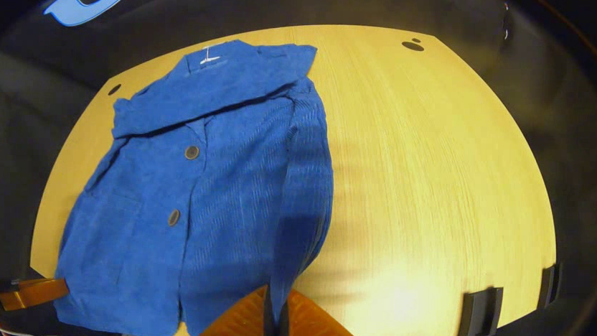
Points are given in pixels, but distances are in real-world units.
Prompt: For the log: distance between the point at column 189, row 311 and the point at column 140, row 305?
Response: 74mm

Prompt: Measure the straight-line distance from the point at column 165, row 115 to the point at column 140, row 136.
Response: 56mm

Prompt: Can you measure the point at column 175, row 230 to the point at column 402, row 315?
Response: 264mm

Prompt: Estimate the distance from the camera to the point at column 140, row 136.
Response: 307mm

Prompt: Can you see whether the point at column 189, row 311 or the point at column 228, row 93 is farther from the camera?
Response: the point at column 228, row 93

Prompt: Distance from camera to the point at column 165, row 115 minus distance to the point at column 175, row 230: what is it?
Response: 93mm

